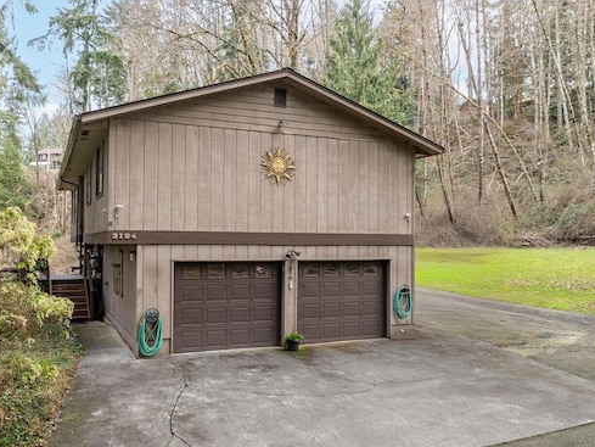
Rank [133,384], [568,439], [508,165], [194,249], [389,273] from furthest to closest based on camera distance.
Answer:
[508,165]
[389,273]
[194,249]
[133,384]
[568,439]

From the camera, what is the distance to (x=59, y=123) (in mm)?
34068

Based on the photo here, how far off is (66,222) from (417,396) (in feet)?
98.6

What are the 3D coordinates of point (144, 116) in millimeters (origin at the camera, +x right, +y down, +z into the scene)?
(-2976, -2067, 8740)

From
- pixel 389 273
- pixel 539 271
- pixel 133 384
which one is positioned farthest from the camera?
pixel 539 271

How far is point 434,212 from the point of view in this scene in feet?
106

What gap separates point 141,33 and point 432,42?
18.6 m

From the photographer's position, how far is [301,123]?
32.9 ft

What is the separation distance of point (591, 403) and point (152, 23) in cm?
1926

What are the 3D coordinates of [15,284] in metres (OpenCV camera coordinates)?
(-2.92, 0.63, 4.53)

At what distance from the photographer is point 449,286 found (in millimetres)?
20167

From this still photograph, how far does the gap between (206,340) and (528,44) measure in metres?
33.9

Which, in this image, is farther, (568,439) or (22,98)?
(22,98)

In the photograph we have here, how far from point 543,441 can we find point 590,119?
31.7 meters

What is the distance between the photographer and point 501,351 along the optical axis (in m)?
9.51

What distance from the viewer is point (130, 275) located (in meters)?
9.31

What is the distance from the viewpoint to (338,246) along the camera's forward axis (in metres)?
10.2

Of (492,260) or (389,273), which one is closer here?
(389,273)

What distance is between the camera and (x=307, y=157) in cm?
1008

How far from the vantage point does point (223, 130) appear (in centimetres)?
937

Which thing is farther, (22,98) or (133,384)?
(22,98)

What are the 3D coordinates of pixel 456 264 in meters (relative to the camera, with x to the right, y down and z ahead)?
(8.25, 2.18, 23.95)

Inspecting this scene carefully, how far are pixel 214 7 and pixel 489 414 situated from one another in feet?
63.8
